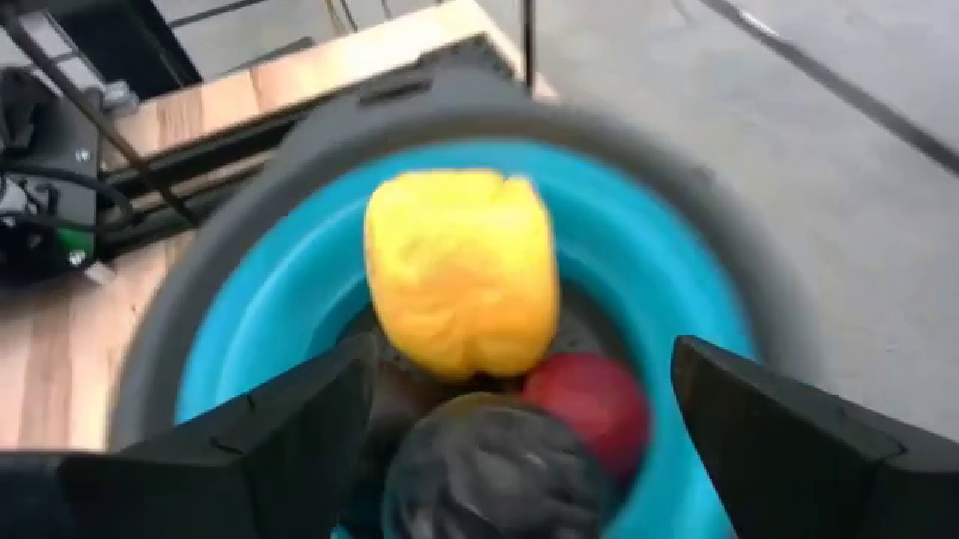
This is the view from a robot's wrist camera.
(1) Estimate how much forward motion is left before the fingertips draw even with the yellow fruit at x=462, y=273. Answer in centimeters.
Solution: 4.7 cm
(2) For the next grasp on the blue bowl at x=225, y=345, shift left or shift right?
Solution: left
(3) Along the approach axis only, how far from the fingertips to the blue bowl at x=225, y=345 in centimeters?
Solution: 5.3 cm
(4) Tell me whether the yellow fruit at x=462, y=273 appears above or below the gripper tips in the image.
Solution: above
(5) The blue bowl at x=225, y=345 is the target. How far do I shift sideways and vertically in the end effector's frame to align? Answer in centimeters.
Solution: left by 9.9 cm, then down by 2.8 cm
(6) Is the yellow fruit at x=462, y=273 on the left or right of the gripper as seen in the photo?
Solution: left
